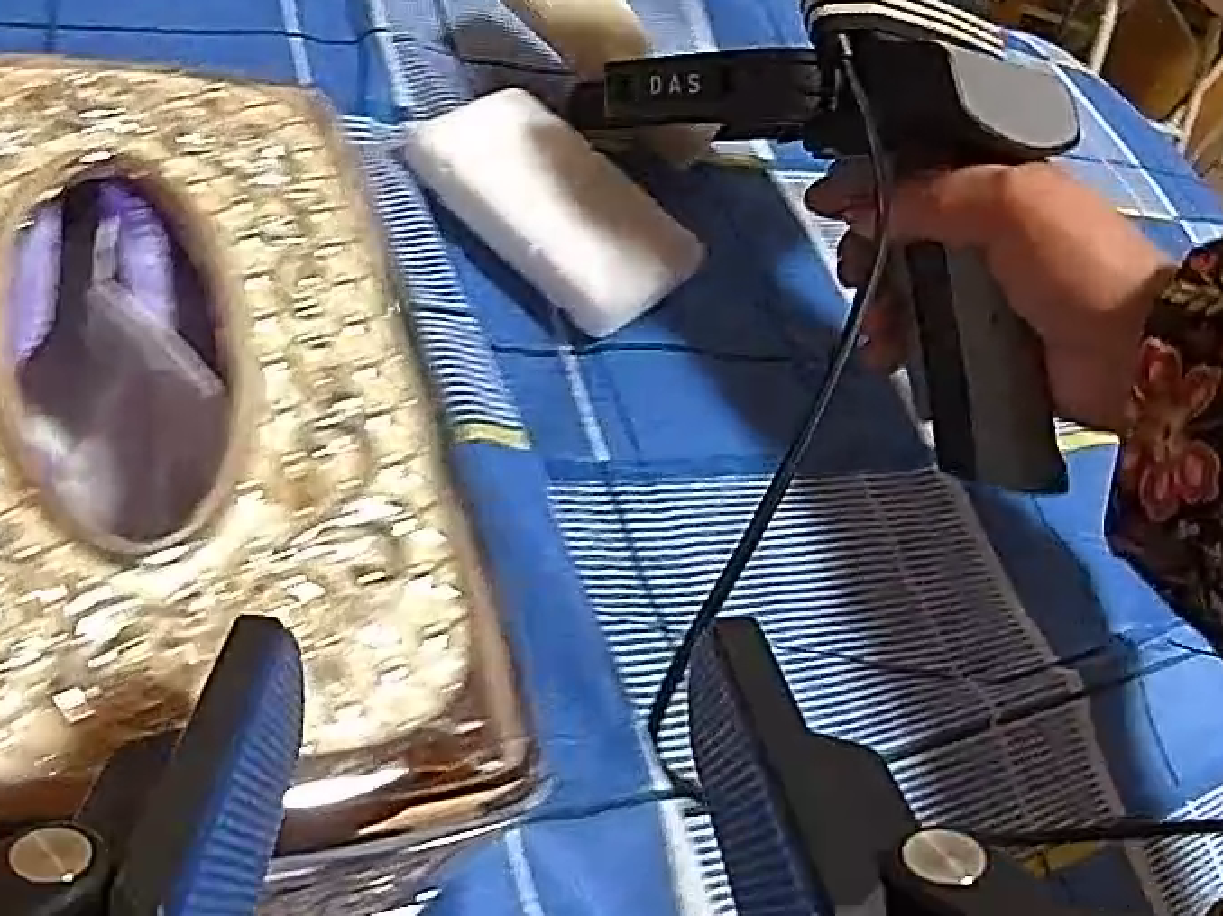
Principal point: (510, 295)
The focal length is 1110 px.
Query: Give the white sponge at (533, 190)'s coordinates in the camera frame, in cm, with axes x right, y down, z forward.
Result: 1.4, -5.4, 37.4
